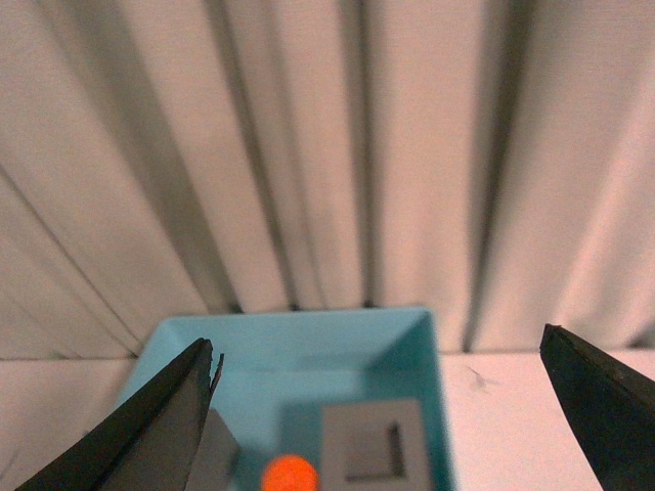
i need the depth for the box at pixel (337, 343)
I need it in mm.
Around 467 mm.
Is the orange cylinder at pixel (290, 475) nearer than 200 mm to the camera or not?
no
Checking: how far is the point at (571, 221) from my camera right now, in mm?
I'd estimate 337 mm.
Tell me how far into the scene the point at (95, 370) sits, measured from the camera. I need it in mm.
The point at (95, 370) sits about 557 mm away.
